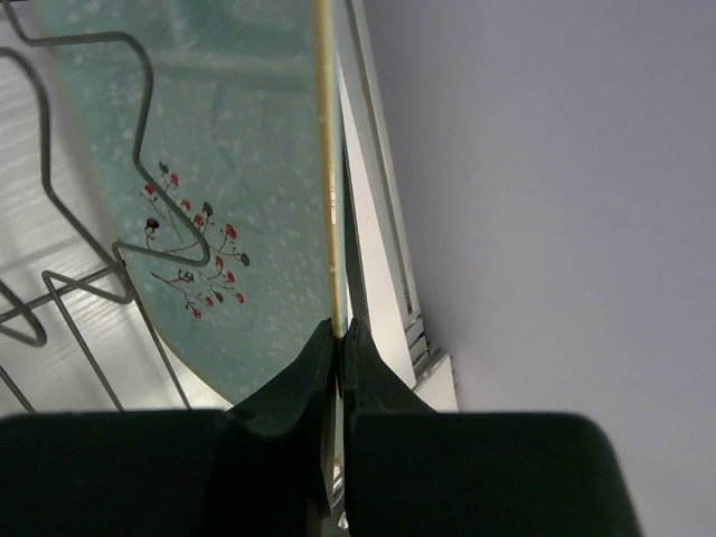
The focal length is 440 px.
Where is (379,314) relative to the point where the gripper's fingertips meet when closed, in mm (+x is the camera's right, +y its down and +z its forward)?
(24, 21, 268)

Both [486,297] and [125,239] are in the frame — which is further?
[486,297]

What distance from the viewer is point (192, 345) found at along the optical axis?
8.88 inches

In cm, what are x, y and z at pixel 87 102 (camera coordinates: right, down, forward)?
(-12.0, -7.5, 19.2)

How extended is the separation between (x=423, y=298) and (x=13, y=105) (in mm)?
389

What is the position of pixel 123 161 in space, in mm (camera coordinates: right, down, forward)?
(-107, -50, 199)

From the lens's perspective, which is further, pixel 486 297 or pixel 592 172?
pixel 486 297

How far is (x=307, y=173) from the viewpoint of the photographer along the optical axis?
0.16m

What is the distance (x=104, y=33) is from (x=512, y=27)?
222 mm

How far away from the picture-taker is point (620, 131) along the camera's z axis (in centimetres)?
26.1

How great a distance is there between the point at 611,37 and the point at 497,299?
239mm

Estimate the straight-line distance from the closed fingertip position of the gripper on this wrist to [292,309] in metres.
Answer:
0.04

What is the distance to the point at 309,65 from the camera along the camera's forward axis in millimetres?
152

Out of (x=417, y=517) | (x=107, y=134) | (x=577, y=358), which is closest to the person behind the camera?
(x=417, y=517)

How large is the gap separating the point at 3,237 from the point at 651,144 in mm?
336

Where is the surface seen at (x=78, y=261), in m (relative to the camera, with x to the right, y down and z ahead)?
(-0.138, -0.005, 0.214)

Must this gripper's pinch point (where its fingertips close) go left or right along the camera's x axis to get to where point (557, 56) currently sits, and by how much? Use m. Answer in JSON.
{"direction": "right", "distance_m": 0.122}

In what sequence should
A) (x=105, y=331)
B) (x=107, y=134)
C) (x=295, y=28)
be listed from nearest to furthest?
(x=295, y=28) → (x=107, y=134) → (x=105, y=331)

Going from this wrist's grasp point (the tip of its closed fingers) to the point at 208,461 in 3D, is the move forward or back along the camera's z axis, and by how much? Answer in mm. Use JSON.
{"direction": "back", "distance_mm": 117}

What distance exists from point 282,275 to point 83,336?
0.12 m

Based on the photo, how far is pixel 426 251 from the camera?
1.445 ft

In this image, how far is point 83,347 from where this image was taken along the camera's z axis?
0.738 feet

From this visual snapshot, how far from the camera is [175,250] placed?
0.20 m

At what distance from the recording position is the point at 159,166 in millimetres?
191

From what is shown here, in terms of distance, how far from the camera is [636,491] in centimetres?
44.9

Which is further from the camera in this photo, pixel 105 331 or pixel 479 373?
pixel 479 373

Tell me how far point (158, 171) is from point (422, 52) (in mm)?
213
